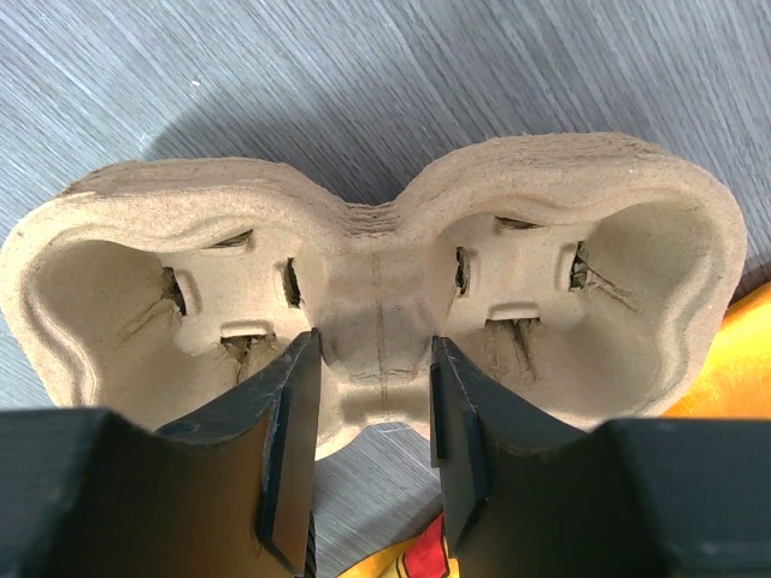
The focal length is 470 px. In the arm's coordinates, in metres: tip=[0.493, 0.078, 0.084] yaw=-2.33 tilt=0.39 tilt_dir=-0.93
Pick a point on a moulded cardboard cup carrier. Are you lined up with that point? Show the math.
Moulded cardboard cup carrier: pixel (565, 181)
Spot straight below the gripper: (378, 345)
Error right in the image ≈ 0.049 m
Error up in the image ≈ 0.053 m
Image right, in the arm's axes = (cos(yaw), sin(yaw)) = (cos(-2.33), sin(-2.33)) = (-0.688, -0.725)
Image up, in the arm's axes = (-sin(yaw), cos(yaw)) = (0.725, -0.688)
Move = error right × image right + error up × image up = 0.049 × (-0.688, -0.725) + 0.053 × (0.725, -0.688) = (0.005, -0.072) m
Target = tip + move = (0.493, 0.078) + (0.005, -0.072) = (0.498, 0.006) m
Length of the move = √(0.005² + (-0.072)²) = 0.072 m
Lined up (within 0.02 m)? 0.072 ≥ 0.02, so no
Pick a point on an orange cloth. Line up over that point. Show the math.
Orange cloth: pixel (737, 372)
Spot straight below the gripper: (378, 345)
Error right in the image ≈ 0.176 m
Error up in the image ≈ -0.055 m
Image right, in the arm's axes = (cos(yaw), sin(yaw)) = (cos(-2.33), sin(-2.33)) = (-0.688, -0.725)
Image up, in the arm's axes = (-sin(yaw), cos(yaw)) = (0.725, -0.688)
Move = error right × image right + error up × image up = 0.176 × (-0.688, -0.725) + (-0.055) × (0.725, -0.688) = (-0.161, -0.090) m
Target = tip + move = (0.493, 0.078) + (-0.161, -0.090) = (0.332, -0.012) m
Length of the move = √((-0.161)² + (-0.090)²) = 0.184 m
Lined up before the move (within 0.02 m)? 0.184 ≥ 0.02, so no
